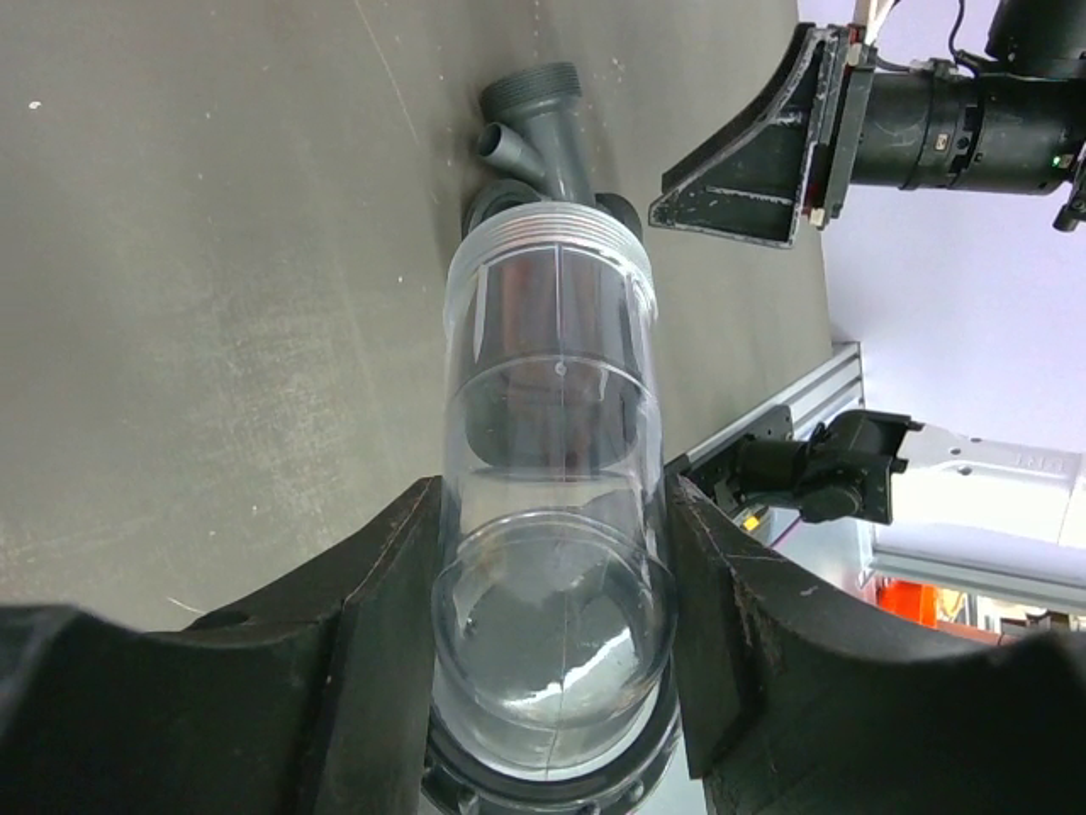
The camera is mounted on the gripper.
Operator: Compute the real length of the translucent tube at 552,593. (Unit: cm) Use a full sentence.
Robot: At its longest, the translucent tube at 552,593 measures roughly 12.5 centimetres.
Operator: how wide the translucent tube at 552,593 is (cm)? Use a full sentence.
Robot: The physical width of the translucent tube at 552,593 comes out to 4.2 centimetres.
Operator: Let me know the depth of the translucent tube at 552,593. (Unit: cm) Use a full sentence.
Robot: In camera coordinates, the translucent tube at 552,593 has a depth of 11.1 centimetres.
